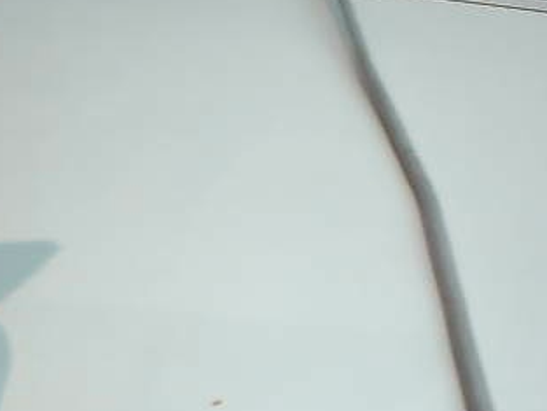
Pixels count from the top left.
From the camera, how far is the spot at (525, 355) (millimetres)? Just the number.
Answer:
261
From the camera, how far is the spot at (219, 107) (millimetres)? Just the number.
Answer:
401
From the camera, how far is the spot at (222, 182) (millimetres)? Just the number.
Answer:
349
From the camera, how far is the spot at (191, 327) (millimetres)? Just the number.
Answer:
277
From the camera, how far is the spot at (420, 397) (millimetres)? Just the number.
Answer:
249
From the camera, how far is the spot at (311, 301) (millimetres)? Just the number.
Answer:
286
